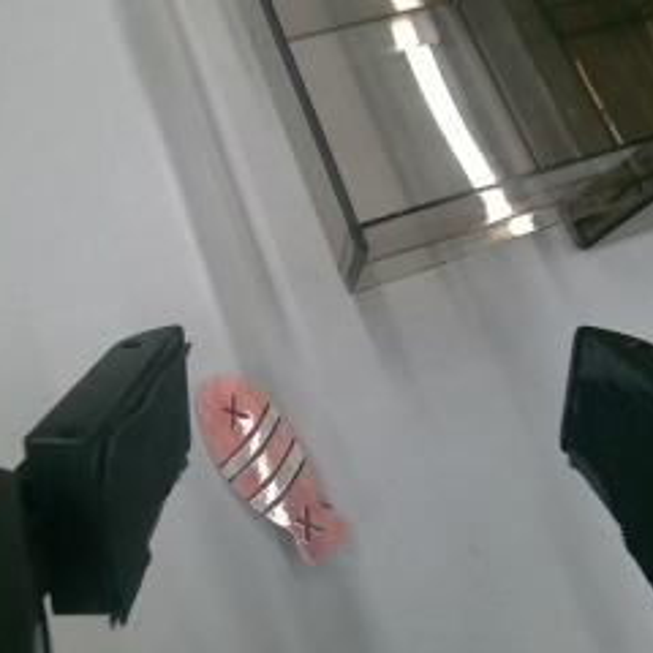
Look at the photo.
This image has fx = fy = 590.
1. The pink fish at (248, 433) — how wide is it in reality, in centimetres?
roughly 2.1 centimetres
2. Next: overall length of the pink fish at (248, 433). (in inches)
Approximately 2.2 inches.
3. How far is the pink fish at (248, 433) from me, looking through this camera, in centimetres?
Depth: 16.1 centimetres.
